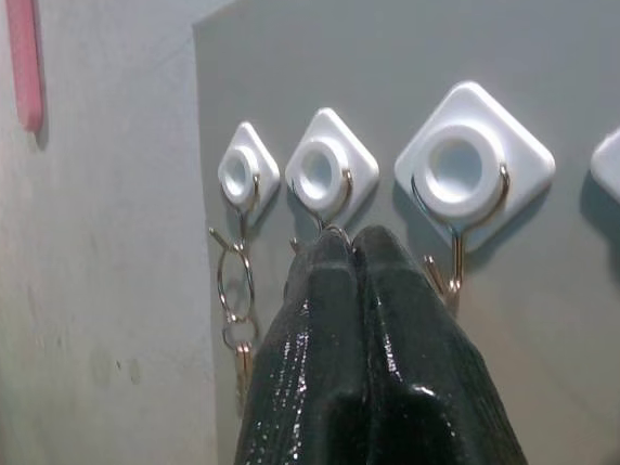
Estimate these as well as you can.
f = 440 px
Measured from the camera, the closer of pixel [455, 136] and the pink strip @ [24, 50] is pixel [455, 136].
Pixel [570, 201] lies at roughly 11.5cm from the camera.
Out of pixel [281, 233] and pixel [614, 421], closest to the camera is pixel [614, 421].
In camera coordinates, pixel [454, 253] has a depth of 13.9cm.
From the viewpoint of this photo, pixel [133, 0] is 32.1cm away.
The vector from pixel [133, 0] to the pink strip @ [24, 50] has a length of 34.5cm.
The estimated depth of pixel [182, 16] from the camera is 26.6cm.
